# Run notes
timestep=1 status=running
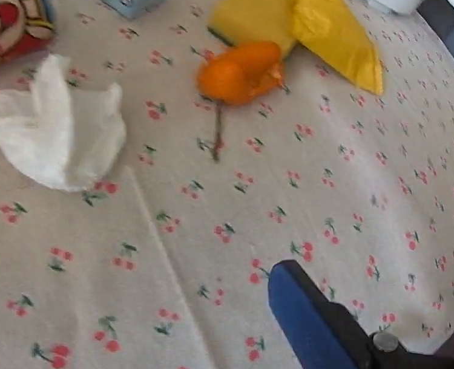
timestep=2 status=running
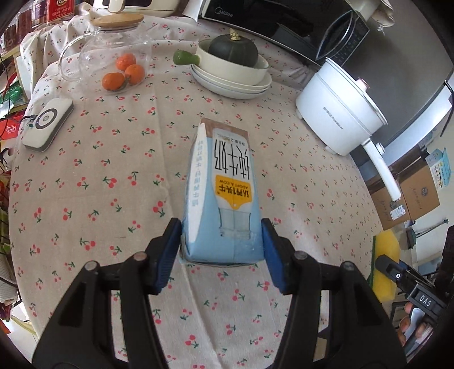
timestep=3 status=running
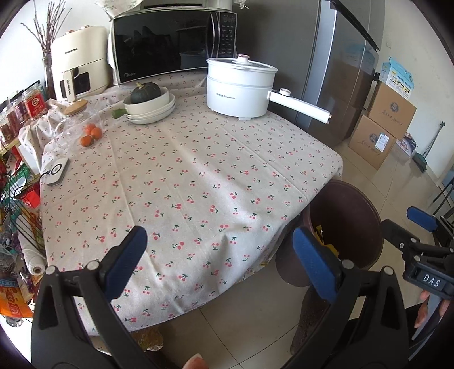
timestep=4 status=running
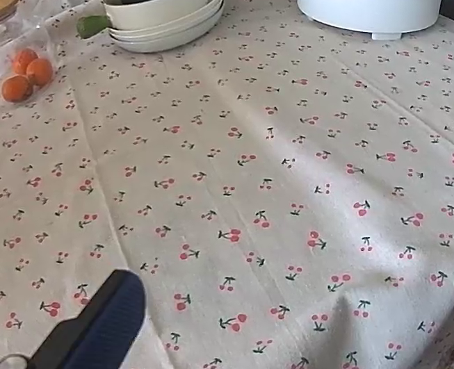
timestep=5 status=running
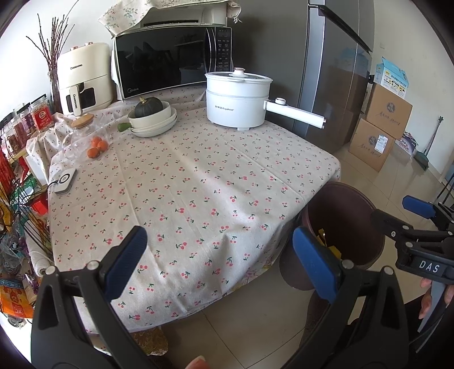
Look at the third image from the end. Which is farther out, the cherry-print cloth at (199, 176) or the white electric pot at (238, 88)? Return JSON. {"estimate": "white electric pot"}
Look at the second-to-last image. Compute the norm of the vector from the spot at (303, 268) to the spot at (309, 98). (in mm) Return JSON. {"estimate_mm": 205}
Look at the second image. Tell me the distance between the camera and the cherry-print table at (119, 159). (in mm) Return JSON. {"estimate_mm": 184}
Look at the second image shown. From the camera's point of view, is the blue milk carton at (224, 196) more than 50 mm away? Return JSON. {"estimate": true}
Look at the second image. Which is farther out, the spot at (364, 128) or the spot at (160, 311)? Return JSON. {"estimate": "spot at (364, 128)"}
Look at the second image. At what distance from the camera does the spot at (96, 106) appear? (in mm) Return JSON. {"estimate_mm": 202}
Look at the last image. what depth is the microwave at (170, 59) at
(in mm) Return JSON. {"estimate_mm": 509}
